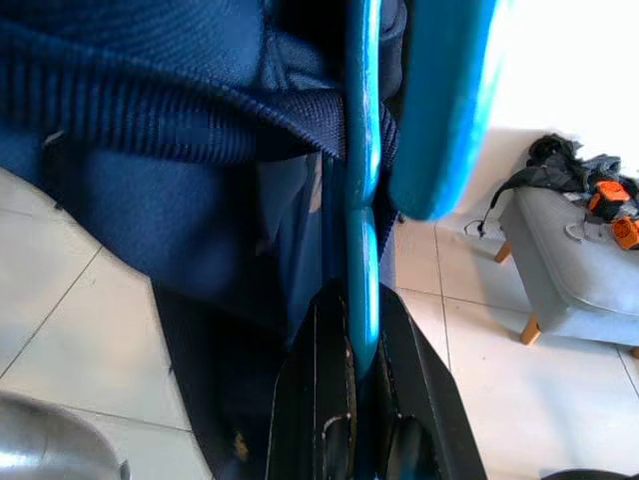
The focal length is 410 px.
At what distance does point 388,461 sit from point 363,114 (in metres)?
0.06

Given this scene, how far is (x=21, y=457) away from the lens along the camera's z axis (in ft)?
1.15

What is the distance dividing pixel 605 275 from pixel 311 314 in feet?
3.53

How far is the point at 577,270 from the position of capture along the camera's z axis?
3.088 ft

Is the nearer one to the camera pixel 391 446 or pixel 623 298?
pixel 391 446

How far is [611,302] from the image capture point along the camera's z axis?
2.954ft

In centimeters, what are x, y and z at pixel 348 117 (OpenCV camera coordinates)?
(0.5, -2.1, 7.5)

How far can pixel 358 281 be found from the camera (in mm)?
75

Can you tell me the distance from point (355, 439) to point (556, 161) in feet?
4.25

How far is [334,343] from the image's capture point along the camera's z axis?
73 millimetres

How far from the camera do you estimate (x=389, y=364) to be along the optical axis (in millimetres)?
70

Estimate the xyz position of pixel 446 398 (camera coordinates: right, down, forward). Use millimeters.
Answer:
(22, 28, 69)

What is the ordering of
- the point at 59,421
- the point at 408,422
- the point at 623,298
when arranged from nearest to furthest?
the point at 408,422 → the point at 59,421 → the point at 623,298

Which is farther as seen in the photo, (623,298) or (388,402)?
(623,298)

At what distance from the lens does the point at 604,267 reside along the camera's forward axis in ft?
3.09

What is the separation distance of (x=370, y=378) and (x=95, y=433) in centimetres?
48.6

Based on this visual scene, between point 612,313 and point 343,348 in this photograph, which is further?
point 612,313

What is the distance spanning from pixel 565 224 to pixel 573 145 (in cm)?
27.6

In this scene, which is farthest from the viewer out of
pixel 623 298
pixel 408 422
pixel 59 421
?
pixel 623 298

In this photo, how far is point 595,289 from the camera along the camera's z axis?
906 mm

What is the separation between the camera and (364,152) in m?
0.07

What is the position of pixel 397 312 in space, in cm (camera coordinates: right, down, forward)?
(1.5, 1.5, 7.9)
